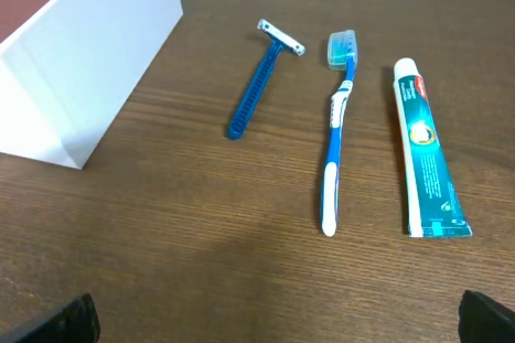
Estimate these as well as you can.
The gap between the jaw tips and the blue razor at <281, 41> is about 25.4 cm.
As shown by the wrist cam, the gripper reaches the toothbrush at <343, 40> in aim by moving up.
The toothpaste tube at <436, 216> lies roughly 15.2 cm from the fingertips.
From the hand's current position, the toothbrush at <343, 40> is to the right.
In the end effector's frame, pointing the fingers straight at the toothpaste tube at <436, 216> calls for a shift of 9.7 cm right and 3.4 cm down.
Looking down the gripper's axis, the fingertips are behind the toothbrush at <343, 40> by 25.2 cm.
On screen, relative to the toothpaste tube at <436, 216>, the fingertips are lower.
